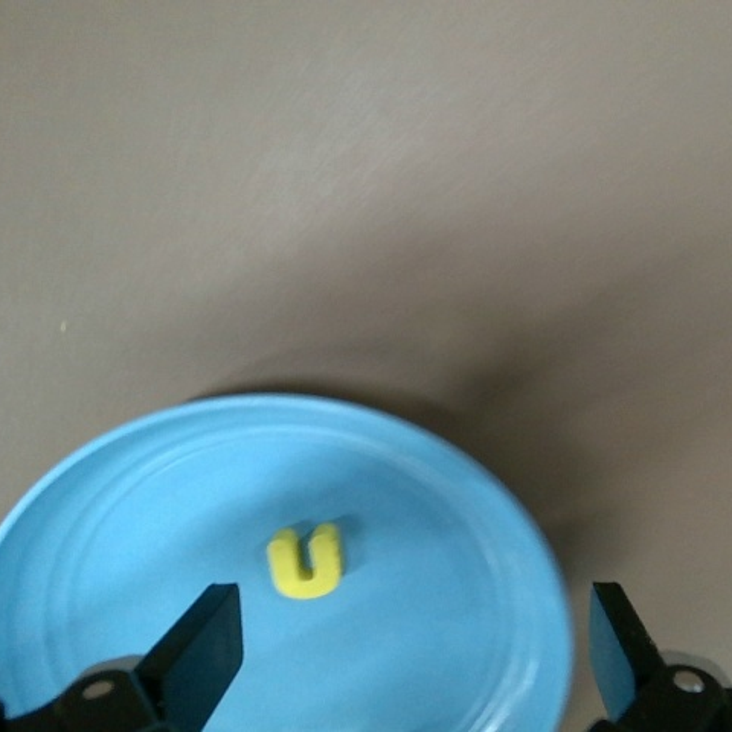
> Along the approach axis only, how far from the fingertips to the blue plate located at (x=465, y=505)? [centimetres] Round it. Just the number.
3
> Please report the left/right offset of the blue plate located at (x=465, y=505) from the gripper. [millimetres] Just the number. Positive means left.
-14
